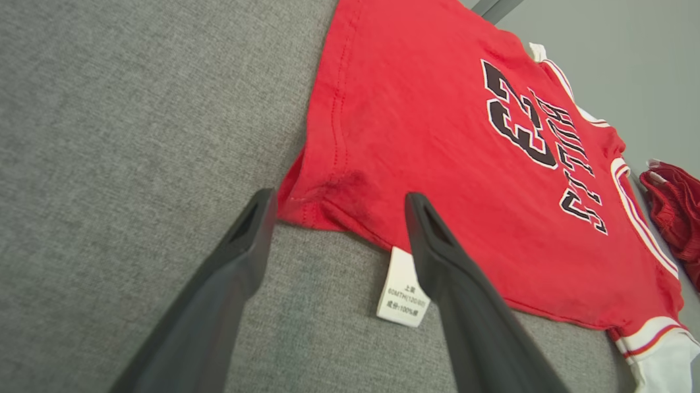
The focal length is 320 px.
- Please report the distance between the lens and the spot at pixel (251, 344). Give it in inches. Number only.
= 4.4
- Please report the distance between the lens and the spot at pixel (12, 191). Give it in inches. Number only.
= 3.3
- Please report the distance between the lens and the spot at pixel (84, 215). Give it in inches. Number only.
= 3.7
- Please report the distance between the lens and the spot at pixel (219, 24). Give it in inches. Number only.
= 5.6
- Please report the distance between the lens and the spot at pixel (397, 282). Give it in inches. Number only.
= 5.3
